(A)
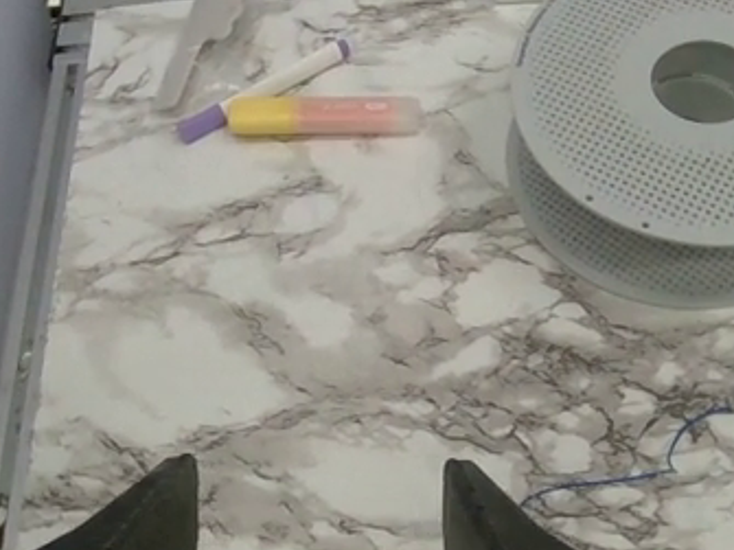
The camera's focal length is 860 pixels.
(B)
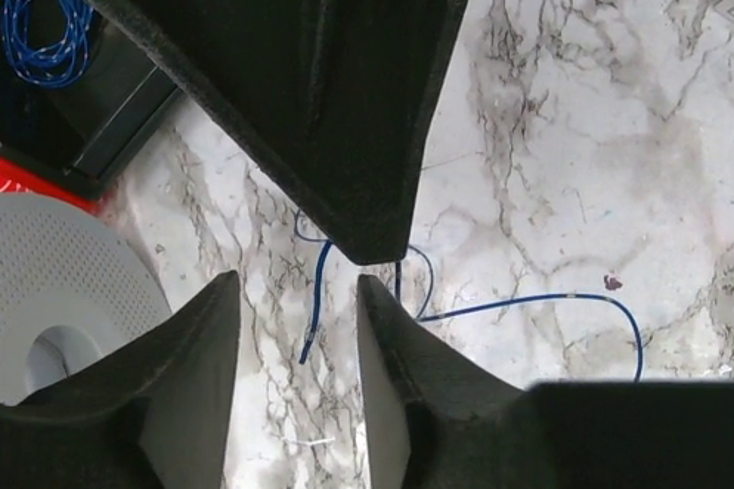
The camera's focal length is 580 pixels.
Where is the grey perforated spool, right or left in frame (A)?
right
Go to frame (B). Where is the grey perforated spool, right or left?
left
